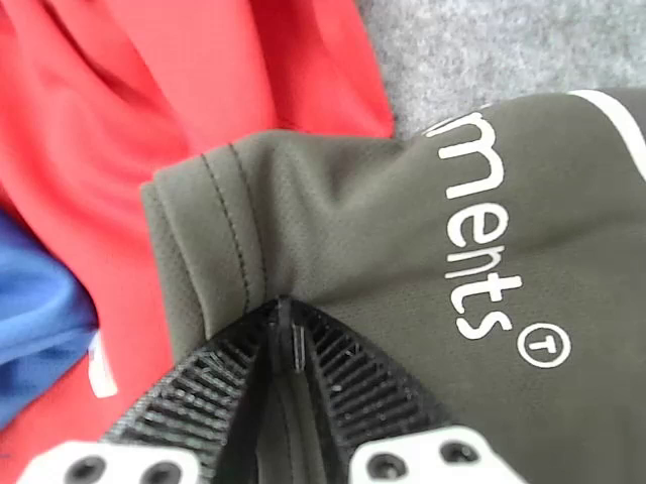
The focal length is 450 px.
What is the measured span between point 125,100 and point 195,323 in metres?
0.068

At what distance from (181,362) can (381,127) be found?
0.270 ft

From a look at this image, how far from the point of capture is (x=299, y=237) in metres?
0.118

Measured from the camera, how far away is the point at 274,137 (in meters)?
0.115

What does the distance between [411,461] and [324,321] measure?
0.046 metres

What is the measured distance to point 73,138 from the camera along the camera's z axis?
129 millimetres

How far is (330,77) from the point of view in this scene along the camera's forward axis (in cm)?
13.2

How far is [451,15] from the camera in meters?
0.133

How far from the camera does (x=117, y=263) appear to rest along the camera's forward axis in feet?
0.419

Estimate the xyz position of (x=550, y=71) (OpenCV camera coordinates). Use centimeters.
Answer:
(6.6, -5.0, 13.2)

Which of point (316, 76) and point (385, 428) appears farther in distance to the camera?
point (316, 76)

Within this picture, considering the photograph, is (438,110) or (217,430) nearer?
(217,430)

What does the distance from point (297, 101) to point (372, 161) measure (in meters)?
0.030

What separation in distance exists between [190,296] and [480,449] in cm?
7.2

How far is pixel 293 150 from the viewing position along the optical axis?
11.6 cm

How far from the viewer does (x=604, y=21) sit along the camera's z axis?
131 mm

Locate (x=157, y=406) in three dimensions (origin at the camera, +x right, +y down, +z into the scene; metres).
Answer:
(-0.031, 0.031, 0.088)

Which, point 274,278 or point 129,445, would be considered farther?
point 274,278

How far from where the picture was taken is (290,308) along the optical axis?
121 mm

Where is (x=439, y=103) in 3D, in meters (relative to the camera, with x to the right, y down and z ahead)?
(0.035, -0.041, 0.134)

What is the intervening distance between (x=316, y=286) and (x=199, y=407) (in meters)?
0.046
